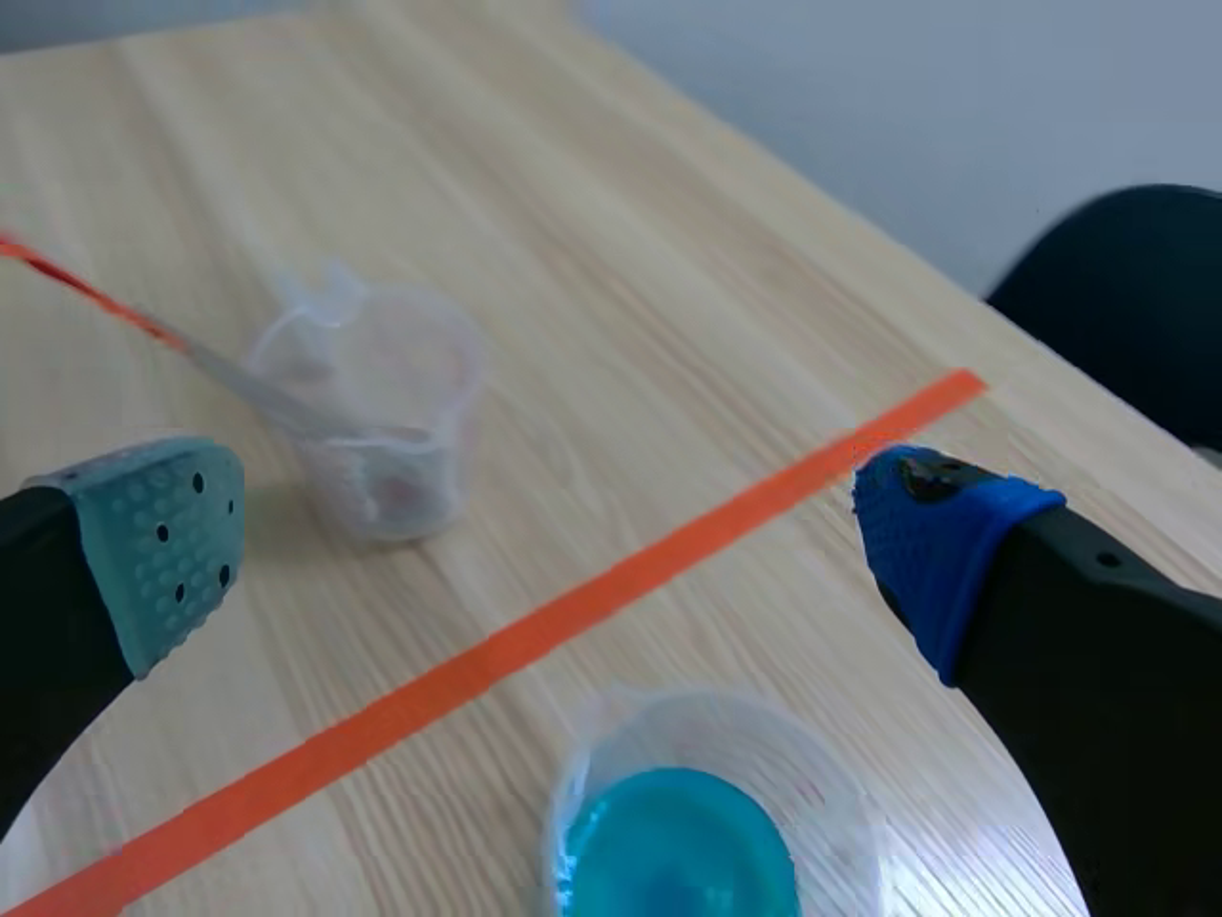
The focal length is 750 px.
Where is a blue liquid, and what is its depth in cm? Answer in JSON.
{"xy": [673, 841], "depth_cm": 26.5}
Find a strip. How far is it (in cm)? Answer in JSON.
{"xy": [291, 778], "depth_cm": 28.3}
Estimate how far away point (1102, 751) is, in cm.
7.3
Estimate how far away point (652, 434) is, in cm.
40.8
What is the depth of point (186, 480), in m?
0.09
